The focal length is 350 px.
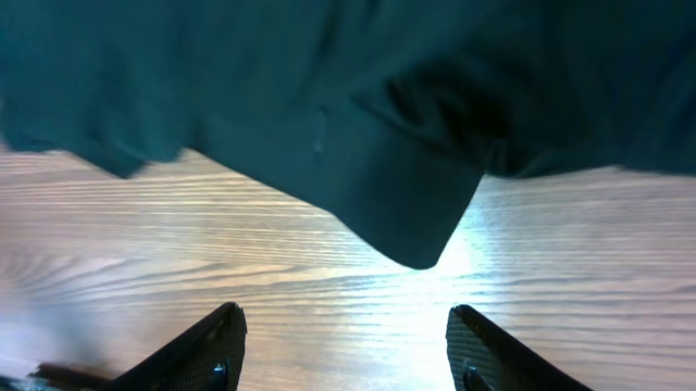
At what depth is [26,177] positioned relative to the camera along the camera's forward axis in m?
0.317

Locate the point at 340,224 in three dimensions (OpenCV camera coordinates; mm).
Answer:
(-3, 20, 233)

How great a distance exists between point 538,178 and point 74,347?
0.576 metres

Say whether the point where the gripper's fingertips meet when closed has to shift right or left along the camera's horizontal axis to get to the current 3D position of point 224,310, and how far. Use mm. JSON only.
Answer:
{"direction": "left", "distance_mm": 29}

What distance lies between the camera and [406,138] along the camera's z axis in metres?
0.174

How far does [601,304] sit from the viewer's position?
202mm

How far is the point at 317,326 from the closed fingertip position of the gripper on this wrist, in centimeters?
21.0

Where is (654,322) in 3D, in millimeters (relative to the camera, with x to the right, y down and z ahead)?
(175, 72, 197)

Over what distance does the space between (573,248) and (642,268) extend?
35 millimetres

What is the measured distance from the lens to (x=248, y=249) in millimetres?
271

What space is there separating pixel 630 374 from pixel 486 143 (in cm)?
18.2

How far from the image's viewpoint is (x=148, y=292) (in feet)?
1.127

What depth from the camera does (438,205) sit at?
18.3cm

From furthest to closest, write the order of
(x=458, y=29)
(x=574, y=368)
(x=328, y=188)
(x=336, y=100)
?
1. (x=574, y=368)
2. (x=328, y=188)
3. (x=336, y=100)
4. (x=458, y=29)

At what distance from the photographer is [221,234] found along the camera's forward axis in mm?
272

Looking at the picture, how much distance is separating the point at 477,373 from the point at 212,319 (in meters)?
0.060

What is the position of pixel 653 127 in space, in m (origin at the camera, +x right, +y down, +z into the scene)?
(0.132, -0.028, 0.150)

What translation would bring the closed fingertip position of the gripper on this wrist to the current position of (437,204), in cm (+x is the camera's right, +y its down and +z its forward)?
(4.8, -2.9, 8.8)

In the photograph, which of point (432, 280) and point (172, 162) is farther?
point (172, 162)

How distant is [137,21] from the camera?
18.3 centimetres

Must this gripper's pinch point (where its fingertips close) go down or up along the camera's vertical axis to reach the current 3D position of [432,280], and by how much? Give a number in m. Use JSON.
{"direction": "down", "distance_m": 0.022}

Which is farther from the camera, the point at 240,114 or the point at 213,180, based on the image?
the point at 213,180

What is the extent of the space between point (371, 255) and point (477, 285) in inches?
2.75

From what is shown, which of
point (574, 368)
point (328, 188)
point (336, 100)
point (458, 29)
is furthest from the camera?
point (574, 368)

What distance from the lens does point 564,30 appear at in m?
0.138

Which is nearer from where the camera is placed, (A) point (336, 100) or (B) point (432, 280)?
(A) point (336, 100)

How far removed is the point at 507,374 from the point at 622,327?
201 millimetres
